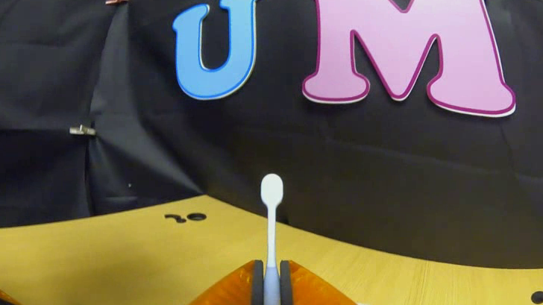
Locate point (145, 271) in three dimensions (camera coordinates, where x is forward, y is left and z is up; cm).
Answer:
(30.9, 20.8, -22.3)

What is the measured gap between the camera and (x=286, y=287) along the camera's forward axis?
10.0 centimetres

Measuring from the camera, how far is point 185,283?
29.7 cm

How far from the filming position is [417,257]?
1.147ft

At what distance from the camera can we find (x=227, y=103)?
52.7 centimetres

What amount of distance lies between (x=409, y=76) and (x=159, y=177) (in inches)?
30.38

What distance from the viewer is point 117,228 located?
0.454 meters

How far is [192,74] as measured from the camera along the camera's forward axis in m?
0.561

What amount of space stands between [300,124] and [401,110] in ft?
0.605

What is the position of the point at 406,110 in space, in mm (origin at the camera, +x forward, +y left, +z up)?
(319, -207, 73)

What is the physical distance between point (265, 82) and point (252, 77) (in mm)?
37

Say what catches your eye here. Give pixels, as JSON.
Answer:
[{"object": "toothbrush", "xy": [271, 232]}]

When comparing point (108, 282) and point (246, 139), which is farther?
point (246, 139)

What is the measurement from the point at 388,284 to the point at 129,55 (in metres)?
1.065

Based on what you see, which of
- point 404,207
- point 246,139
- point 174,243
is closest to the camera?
point 404,207

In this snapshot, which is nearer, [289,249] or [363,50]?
[363,50]

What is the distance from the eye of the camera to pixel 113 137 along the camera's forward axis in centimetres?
74.9

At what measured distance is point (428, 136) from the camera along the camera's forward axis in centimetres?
30.6
